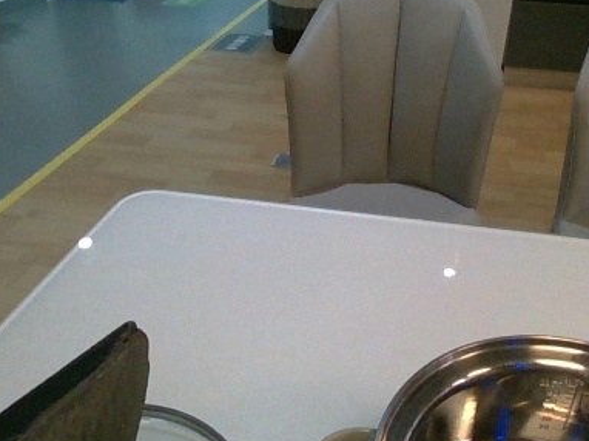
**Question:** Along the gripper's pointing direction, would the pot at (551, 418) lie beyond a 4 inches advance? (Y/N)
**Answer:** Y.

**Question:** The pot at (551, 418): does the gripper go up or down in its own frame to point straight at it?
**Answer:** Down.

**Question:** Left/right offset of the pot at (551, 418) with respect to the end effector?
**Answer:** 0.130 meters to the right.

